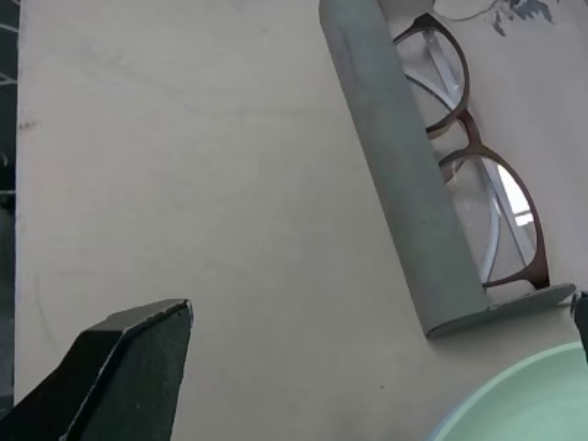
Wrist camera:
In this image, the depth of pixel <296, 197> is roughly 21.4 cm.
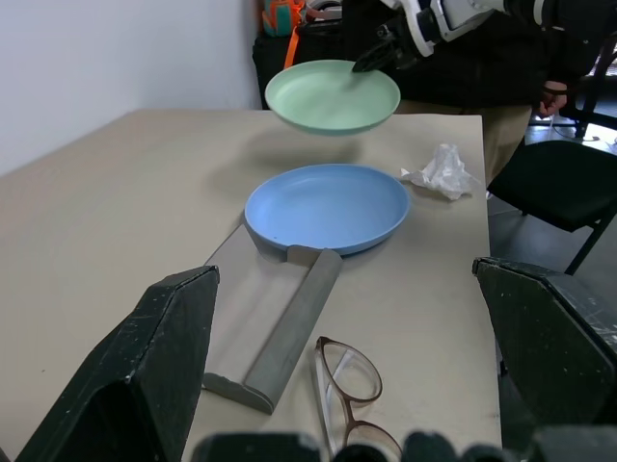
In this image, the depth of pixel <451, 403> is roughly 25.0 cm.
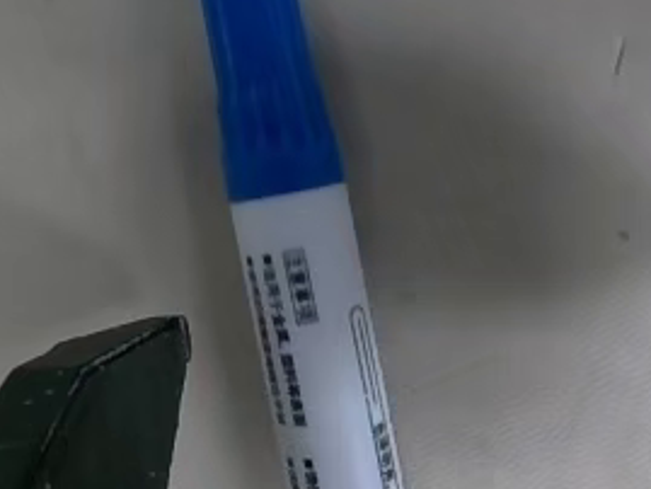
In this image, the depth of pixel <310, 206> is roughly 10.7 cm.
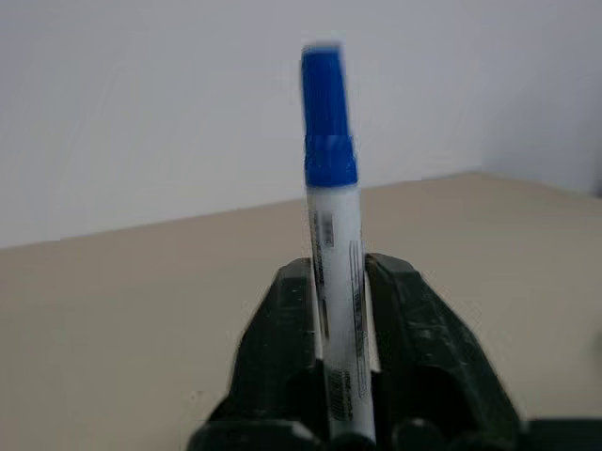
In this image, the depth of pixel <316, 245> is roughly 9.1 cm.
